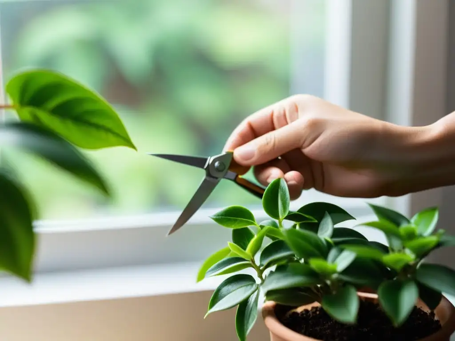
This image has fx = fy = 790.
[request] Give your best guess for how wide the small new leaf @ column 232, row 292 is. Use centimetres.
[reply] 2.1
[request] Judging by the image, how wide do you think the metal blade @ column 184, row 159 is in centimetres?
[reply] 0.9
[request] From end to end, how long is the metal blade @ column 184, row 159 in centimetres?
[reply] 5.6
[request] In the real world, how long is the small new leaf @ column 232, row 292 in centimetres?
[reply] 4.8
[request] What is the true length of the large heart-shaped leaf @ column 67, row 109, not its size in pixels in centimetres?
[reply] 10.0
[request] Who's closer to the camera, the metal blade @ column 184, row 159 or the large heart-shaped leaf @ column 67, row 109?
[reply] large heart-shaped leaf
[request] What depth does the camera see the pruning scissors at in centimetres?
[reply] 74.0
